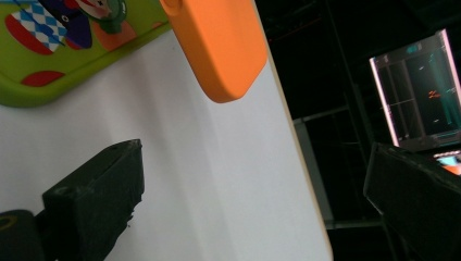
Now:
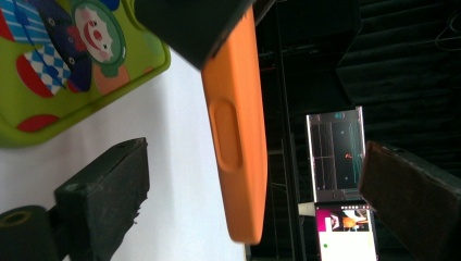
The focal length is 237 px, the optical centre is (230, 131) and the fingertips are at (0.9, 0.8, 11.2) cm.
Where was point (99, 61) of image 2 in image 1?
[96, 18]
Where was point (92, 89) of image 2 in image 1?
[95, 46]
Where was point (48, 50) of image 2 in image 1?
[36, 9]
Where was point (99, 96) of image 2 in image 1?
[104, 52]
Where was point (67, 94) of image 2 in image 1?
[68, 51]
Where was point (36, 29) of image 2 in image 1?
out of view
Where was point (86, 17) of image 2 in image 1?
out of view
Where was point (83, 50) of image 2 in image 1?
[75, 8]
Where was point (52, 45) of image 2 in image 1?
[40, 4]
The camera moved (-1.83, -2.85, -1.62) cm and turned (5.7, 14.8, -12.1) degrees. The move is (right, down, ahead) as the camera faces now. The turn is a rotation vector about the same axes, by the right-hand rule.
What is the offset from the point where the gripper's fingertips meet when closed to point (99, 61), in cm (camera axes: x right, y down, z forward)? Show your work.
Match in image 1: (96, 18)
Lens distortion: small
Corrected for the turn = (96, 18) rotated by (-5.7, -14.8, 12.1) degrees = (41, -8)
Shift in y = -8 - 61 = -69 px
Pixels from centre = -8 - 131 = -139 px
Depth = (focal length · move down - pixels from centre · move ahead) / shift = (237 · (-2.85) - (-139) · (-1.62)) / (-69) = (-675.45 - 225.18) / (-69) = -900.63 / (-69) = 13.1 cm
Right of the camera = (x - centre x) · depth / focal length = (99 - 230) · 13.1 / 237 = -7.2 cm
Down from the camera = (y - centre y) · depth / focal length = (61 - 131) · 13.1 / 237 = -3.9 cm
Offset = (right, down, depth) - fingertips = (-7.2, -3.9, 13.1) - (0.9, 0.8, 11.2) = (-8.1, -4.7, 1.9) cm
Would closing now pinch that exact spot? no
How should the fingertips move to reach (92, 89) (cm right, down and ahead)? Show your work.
Match in image 1: (95, 46)
Lens distortion: small
Corrected for the turn = (95, 46) rotated by (-5.7, -14.8, 12.1) degrees = (30, 21)
Shift in y = 21 - 89 = -68 px
Pixels from centre = 21 - 131 = -110 px
Depth = (focal length · move down - pixels from centre · move ahead) / shift = (237 · (-2.85) - (-110) · (-1.62)) / (-68) = (-675.45 - 178.2) / (-68) = -853.65 / (-68) = 12.6 cm
Right of the camera = (x - centre x) · depth / focal length = (92 - 230) · 12.6 / 237 = -7.3 cm
Down from the camera = (y - centre y) · depth / focal length = (89 - 131) · 12.6 / 237 = -2.2 cm
Offset = (right, down, depth) - fingertips = (-7.3, -2.2, 12.6) - (0.9, 0.8, 11.2) = (-8.2, -3.0, 1.4) cm
Would closing now pinch that exact spot? no
